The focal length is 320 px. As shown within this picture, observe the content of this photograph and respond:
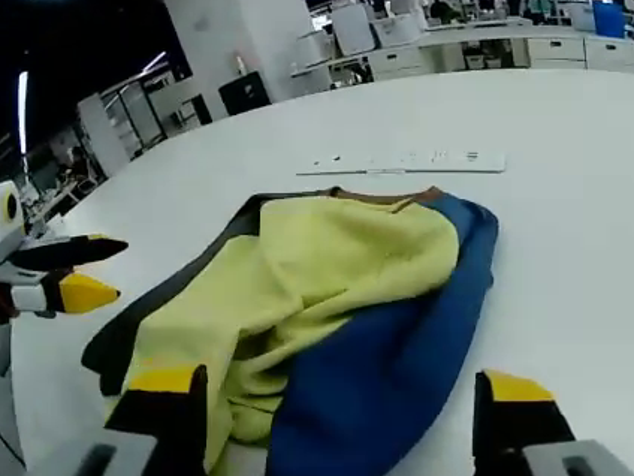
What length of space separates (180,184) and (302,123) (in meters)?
0.332

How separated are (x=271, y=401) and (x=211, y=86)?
10.906 ft

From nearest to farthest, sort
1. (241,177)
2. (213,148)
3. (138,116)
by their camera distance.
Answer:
(241,177) → (213,148) → (138,116)

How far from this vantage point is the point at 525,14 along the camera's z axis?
3.207 meters

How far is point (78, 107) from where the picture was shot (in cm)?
449.2

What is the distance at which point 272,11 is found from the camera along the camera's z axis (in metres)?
2.437

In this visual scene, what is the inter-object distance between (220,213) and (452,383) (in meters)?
0.403

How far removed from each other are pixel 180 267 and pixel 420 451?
341 millimetres

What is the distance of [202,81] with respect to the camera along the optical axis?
112.94 inches

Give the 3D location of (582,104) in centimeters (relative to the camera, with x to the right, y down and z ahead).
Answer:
(46.1, -23.0, 36.8)

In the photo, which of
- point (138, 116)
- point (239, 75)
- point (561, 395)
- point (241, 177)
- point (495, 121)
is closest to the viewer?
point (561, 395)

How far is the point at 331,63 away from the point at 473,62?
275.2 cm

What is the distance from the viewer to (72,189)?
3999mm

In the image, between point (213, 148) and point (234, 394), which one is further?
point (213, 148)

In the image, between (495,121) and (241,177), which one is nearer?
(495,121)

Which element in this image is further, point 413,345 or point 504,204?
point 504,204

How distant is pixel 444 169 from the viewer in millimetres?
341

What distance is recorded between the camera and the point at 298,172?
1.583 ft

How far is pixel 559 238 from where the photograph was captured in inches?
7.83

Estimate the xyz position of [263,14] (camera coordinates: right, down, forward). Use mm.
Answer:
(-522, -2057, 2360)

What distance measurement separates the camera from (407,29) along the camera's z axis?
72.20 inches

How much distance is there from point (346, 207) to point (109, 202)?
39.25 inches

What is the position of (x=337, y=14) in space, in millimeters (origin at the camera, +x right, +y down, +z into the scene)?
(131, -1684, 1946)
